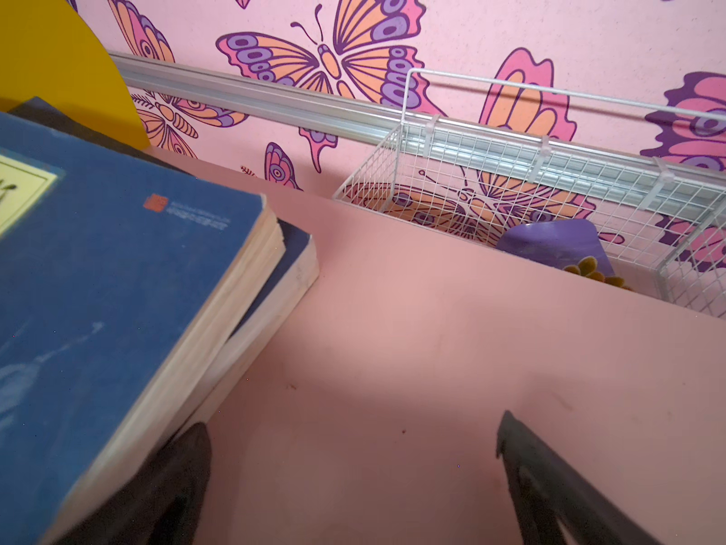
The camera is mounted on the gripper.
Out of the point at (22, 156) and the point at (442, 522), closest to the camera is the point at (442, 522).
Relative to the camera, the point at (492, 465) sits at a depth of 4.1 inches.
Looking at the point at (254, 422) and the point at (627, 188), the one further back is the point at (627, 188).
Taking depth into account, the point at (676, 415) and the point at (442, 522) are 3.8 inches apart.
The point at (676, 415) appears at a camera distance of 4.6 inches.
